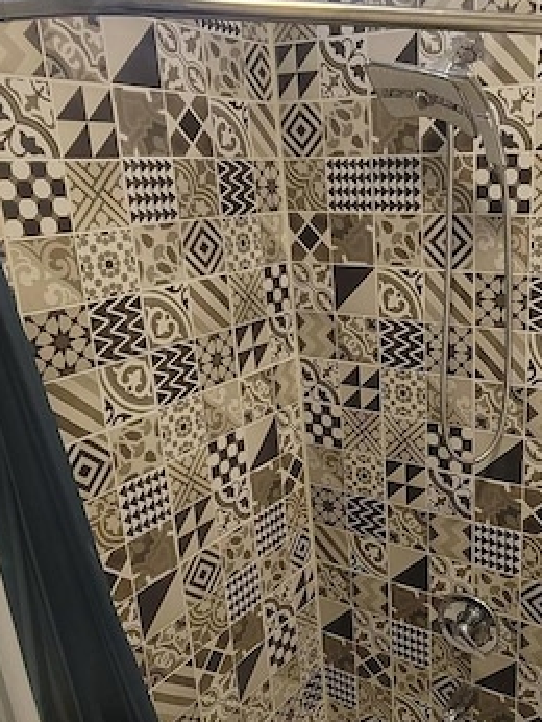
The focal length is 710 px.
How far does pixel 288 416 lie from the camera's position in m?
1.87

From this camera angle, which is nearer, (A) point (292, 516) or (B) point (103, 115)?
(B) point (103, 115)

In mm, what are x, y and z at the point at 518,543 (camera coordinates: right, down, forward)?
(592, 439, 1581)

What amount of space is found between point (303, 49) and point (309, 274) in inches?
19.5

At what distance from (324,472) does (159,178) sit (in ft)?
2.78

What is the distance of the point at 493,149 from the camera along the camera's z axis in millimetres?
1371

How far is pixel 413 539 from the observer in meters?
1.77

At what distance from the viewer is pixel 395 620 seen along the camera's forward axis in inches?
73.7

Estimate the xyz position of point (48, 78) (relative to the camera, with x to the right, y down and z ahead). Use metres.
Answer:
(-0.35, -0.46, 1.35)

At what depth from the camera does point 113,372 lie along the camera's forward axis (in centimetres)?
145

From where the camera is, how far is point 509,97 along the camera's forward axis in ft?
4.56

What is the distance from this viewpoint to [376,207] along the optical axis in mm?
1628

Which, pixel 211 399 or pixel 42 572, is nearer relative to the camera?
pixel 42 572

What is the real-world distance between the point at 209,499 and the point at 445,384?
599mm

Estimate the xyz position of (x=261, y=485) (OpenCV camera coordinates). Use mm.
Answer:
(-8, 318, 1802)

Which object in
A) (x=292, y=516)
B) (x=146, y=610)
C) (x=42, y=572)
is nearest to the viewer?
(x=42, y=572)

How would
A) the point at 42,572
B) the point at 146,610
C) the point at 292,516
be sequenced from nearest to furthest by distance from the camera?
the point at 42,572
the point at 146,610
the point at 292,516

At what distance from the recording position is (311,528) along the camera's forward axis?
1979 millimetres

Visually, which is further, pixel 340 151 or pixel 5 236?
pixel 340 151

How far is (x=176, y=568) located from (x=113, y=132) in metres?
0.89

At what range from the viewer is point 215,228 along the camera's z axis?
1620 mm

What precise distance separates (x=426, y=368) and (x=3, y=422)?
895 millimetres

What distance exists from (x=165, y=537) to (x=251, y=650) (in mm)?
467
